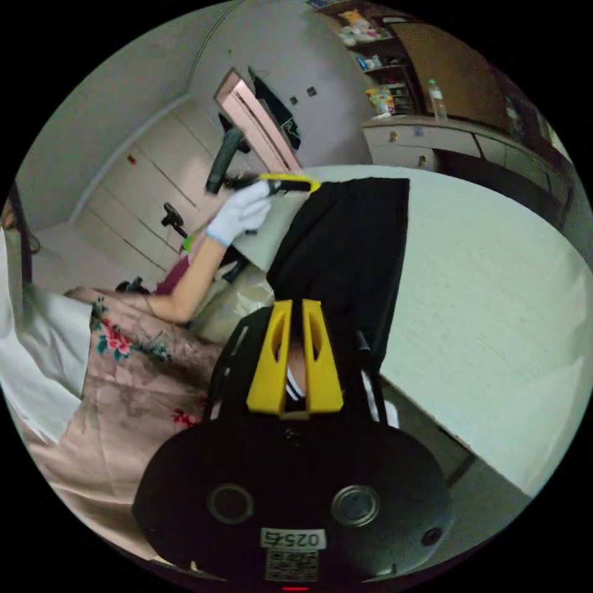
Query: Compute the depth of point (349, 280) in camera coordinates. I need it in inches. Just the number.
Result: 9.7
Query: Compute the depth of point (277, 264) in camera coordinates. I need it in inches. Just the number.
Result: 13.3
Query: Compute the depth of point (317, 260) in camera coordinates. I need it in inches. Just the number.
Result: 11.5
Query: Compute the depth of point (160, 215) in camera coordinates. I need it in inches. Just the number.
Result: 86.2
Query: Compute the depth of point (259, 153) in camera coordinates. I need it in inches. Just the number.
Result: 86.0
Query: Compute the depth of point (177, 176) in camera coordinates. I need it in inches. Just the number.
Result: 80.6
